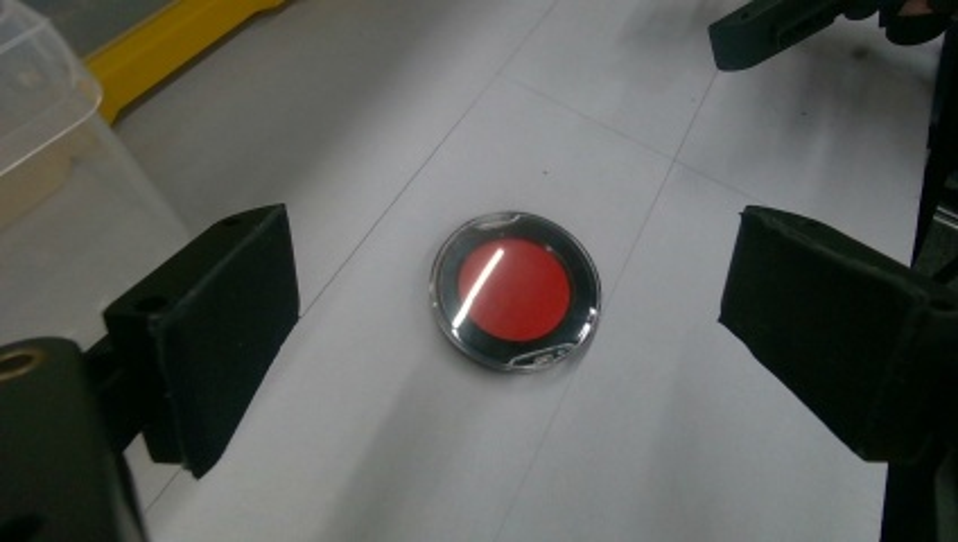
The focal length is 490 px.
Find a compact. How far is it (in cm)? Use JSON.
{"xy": [514, 283], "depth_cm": 17.8}
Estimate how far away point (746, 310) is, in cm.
8.8
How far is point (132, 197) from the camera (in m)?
0.186
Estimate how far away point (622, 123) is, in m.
0.232
